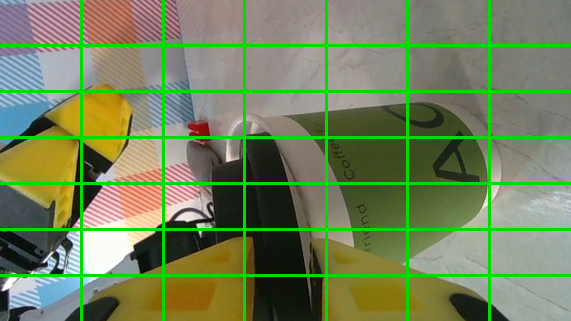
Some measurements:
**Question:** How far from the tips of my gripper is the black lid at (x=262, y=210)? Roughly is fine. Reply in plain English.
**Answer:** From the fingertips, the distance to the black lid at (x=262, y=210) comes to 0.02 metres.

